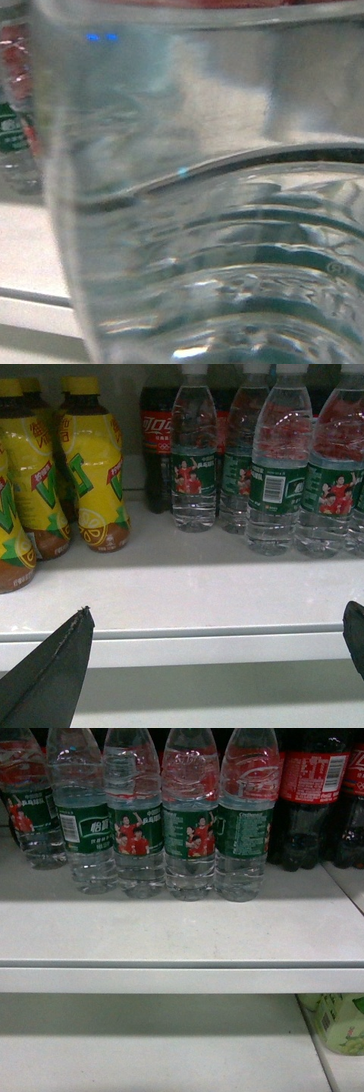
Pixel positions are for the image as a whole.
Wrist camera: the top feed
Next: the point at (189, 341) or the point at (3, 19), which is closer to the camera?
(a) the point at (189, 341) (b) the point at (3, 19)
a
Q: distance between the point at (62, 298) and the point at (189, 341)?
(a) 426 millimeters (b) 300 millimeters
b
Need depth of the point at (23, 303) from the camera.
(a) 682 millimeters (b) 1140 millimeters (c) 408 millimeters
c
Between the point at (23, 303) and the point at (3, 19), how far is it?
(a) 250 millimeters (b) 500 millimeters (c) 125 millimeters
a
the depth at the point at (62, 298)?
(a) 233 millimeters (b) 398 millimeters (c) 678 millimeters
b
